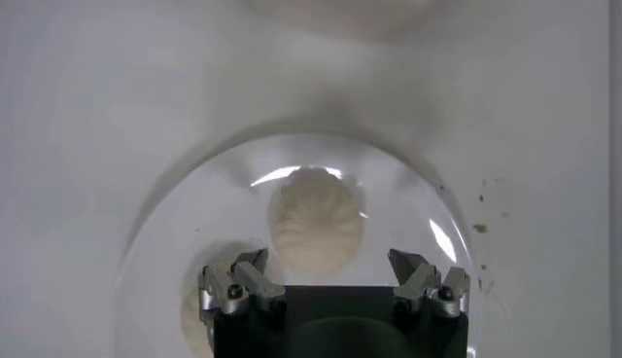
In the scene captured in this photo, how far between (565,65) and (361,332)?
1.229 feet

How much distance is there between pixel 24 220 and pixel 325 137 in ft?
0.861

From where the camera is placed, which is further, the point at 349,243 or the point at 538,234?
the point at 538,234

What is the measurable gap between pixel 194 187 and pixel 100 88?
0.124 m

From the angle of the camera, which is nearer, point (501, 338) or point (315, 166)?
point (315, 166)

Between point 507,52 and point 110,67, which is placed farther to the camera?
point 507,52

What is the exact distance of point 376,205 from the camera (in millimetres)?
297

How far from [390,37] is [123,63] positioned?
0.248 meters

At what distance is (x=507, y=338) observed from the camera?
1.064 feet

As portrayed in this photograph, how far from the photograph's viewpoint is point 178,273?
272 millimetres

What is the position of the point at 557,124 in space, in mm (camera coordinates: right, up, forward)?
(258, 62, 339)

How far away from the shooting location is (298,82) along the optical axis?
303mm

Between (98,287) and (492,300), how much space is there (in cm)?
36.9

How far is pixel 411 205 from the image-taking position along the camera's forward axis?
29.3 cm

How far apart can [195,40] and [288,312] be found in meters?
0.257

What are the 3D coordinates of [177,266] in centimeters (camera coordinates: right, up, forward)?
(-11.6, -7.0, 27.1)

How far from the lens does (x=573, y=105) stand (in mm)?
342

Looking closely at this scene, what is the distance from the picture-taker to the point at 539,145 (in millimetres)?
336

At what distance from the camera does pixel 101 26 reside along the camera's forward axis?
0.926 ft

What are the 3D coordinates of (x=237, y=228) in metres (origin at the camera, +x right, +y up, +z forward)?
(-0.068, -0.040, 0.283)

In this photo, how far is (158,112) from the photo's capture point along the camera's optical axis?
28.6 centimetres
